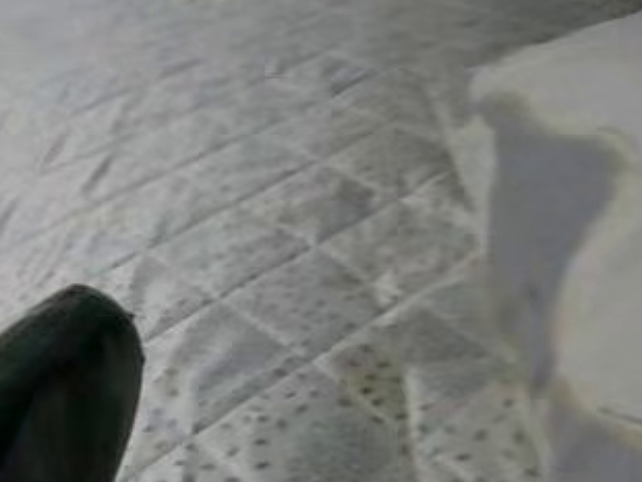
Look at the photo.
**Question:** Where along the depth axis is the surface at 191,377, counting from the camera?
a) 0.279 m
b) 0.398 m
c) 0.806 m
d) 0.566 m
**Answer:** d

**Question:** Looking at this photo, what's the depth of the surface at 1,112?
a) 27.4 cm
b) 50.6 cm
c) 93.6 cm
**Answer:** c

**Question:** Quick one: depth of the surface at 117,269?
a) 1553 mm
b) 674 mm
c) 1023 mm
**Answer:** b

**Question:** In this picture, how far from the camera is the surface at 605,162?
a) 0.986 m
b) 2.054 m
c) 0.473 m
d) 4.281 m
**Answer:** c

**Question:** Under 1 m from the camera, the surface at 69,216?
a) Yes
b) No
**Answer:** a

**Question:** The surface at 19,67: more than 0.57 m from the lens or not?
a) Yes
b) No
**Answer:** a

